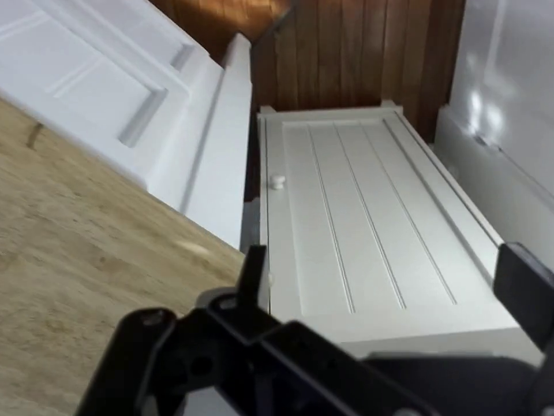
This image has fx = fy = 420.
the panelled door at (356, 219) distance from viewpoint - 72.8 cm
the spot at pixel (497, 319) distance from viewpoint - 50.0 cm
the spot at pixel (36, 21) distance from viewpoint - 38.0 cm
